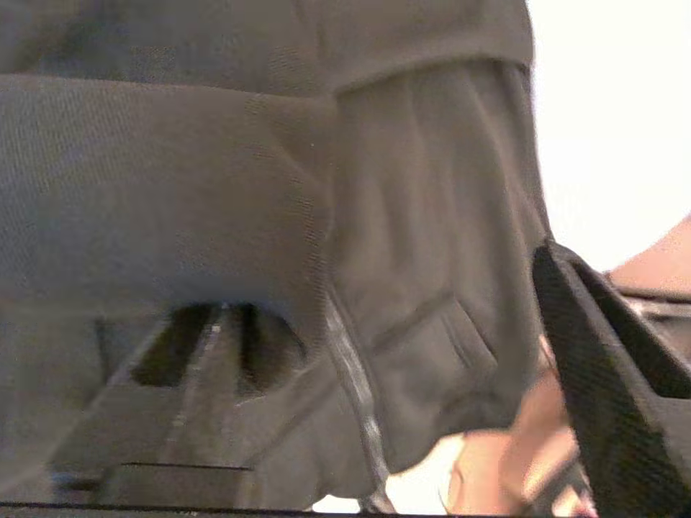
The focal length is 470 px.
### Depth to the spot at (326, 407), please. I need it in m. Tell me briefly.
Depth: 0.316 meters.

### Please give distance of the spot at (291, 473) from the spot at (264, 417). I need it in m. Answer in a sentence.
I'd say 0.054 meters.

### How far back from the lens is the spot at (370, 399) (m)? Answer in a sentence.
The spot at (370, 399) sits about 0.339 meters away.

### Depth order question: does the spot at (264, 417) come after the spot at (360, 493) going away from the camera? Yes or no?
No

